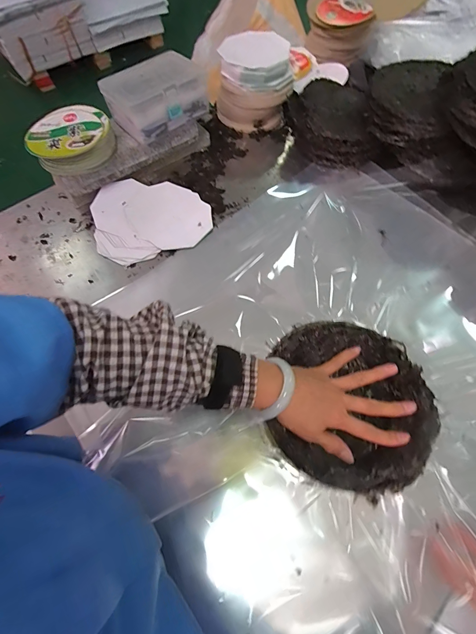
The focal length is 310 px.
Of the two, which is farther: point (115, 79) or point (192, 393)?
point (115, 79)

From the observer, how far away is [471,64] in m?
0.51

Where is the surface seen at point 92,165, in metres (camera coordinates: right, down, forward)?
(-0.265, -0.276, 0.573)

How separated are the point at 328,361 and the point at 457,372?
0.487 feet

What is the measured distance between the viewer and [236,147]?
2.356 feet

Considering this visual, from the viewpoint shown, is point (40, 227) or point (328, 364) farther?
point (40, 227)

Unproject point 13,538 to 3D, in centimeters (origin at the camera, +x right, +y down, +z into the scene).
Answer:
(-12.2, 12.1, 17.1)

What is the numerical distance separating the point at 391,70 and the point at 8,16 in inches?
75.22

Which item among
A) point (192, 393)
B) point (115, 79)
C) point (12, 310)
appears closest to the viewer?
point (12, 310)

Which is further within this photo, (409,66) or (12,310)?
(409,66)

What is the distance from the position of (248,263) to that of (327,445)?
25.5 cm

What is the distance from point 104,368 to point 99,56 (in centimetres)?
226.3

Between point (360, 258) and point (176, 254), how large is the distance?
32.0cm

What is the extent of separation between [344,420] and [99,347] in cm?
27.8

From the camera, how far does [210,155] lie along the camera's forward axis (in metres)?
0.70

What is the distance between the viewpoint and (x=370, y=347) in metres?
0.41

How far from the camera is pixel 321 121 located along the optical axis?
0.64 m

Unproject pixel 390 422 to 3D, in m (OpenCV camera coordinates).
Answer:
(0.191, 0.132, 0.393)

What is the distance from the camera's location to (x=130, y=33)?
6.010 ft

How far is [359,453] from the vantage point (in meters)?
0.39

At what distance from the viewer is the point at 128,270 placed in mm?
576

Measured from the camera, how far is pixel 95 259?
1.927 ft

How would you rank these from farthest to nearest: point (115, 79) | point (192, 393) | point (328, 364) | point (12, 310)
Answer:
point (115, 79) > point (328, 364) > point (192, 393) > point (12, 310)
